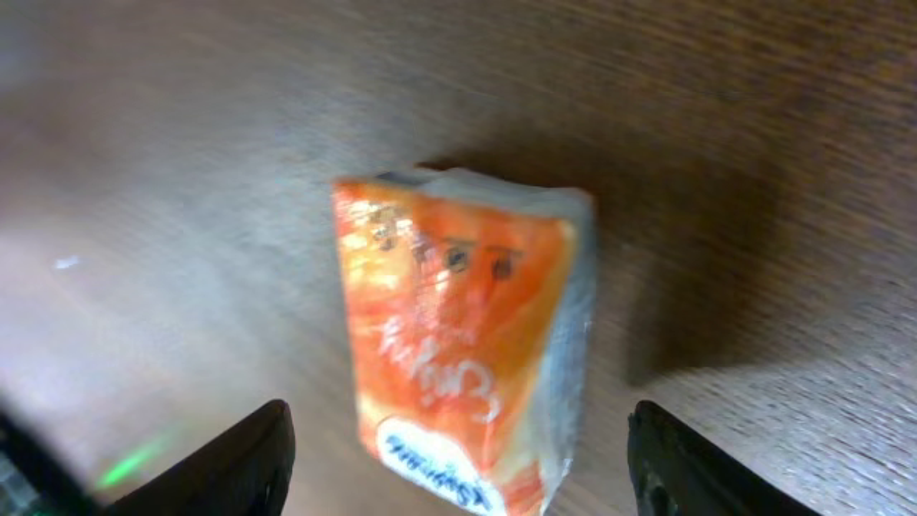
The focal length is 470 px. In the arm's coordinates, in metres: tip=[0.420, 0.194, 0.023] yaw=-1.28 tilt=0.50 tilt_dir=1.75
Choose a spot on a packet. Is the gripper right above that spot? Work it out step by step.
Packet: at (466, 245)
Spot straight below the gripper: (456, 423)
Error right in the image ≈ 0.001 m
Error up in the image ≈ 0.038 m
Image right, in the arm's axes = (cos(yaw), sin(yaw)) = (cos(-1.28), sin(-1.28)) = (0.287, -0.958)
Image up, in the arm's axes = (-sin(yaw), cos(yaw)) = (0.958, 0.287)
Move = error right × image right + error up × image up = 0.001 × (0.287, -0.958) + 0.038 × (0.958, 0.287) = (0.037, 0.010) m
Goal = tip + move = (0.420, 0.194) + (0.037, 0.010) = (0.457, 0.204) m
Length of the move = √(0.037² + 0.010²) = 0.038 m
Lined up (within 0.02 m)? 0.038 ≥ 0.02, so no
